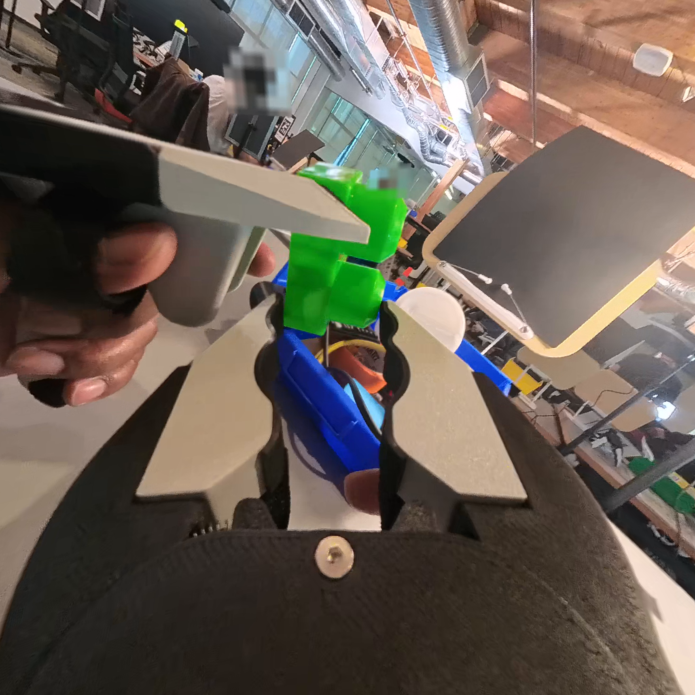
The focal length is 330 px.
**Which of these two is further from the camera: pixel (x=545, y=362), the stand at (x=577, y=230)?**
pixel (x=545, y=362)

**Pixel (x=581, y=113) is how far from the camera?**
3.66 m

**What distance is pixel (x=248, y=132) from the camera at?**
1.91 m

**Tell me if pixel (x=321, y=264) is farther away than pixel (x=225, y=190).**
yes

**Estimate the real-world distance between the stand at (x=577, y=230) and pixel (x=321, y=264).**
0.65 m

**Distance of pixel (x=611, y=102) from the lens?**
3.52 m

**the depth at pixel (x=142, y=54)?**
2.88 m

